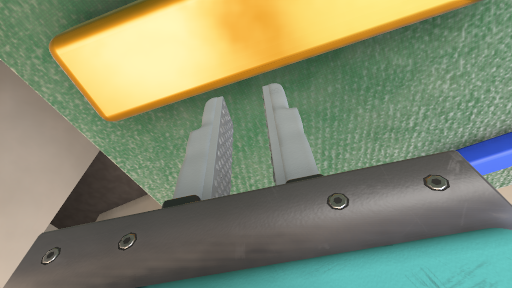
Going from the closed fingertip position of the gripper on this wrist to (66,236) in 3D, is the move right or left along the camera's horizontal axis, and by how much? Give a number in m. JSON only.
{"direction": "left", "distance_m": 0.045}

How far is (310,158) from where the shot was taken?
91mm

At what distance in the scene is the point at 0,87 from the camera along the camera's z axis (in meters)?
0.90

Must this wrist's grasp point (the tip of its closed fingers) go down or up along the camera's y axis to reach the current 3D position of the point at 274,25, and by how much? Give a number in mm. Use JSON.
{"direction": "up", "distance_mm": 65}

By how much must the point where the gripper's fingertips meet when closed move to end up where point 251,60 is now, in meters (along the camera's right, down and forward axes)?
(0.001, -0.044, 0.060)

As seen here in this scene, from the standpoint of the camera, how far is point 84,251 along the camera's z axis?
0.07 metres

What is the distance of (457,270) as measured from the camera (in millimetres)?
43

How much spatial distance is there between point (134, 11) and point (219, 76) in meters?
0.07

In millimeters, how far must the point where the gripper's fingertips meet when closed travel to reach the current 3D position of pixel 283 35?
81

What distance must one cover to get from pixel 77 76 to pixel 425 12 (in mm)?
268

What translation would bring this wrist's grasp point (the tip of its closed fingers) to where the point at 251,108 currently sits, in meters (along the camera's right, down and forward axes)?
(0.000, -0.018, 0.142)

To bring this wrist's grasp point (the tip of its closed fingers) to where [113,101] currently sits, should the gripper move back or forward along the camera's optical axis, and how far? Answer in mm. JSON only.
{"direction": "forward", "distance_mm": 76}

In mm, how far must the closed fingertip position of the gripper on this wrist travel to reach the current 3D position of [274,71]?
131

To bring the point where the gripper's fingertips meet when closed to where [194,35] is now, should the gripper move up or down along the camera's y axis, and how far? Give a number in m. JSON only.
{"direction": "up", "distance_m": 0.059}

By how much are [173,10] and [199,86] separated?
0.06 meters

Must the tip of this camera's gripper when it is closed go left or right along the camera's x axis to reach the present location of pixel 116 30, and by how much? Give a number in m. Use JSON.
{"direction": "left", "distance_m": 0.096}

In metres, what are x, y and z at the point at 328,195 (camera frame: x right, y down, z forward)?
(0.016, 0.012, 0.061)

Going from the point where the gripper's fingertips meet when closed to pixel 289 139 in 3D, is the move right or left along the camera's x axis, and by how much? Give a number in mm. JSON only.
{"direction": "right", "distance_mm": 18}

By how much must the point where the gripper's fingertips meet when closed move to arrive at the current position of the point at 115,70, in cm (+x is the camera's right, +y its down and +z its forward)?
(-10.5, -3.7, 6.0)

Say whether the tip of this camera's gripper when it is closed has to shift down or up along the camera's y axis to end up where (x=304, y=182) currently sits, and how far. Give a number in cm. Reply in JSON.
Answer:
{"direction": "down", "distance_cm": 3.1}
